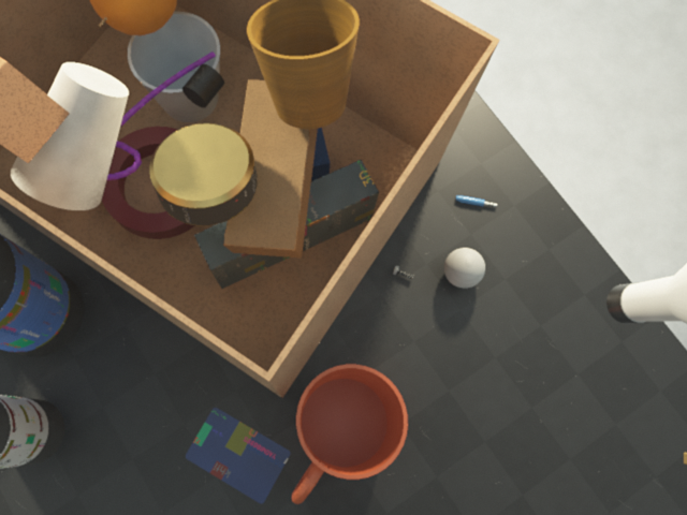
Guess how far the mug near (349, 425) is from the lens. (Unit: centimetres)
60.7 cm
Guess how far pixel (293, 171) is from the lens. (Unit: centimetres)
54.3 cm
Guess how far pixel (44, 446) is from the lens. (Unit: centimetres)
55.5 cm
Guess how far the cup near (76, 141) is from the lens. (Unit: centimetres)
47.4 cm
